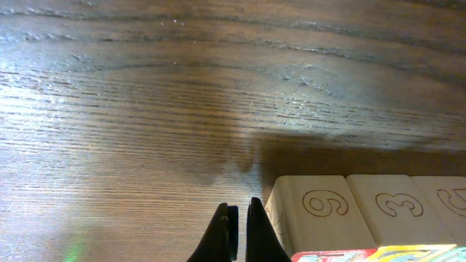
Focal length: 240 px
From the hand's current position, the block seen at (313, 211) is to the right.
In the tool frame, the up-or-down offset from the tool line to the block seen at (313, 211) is 0.2 inches up.
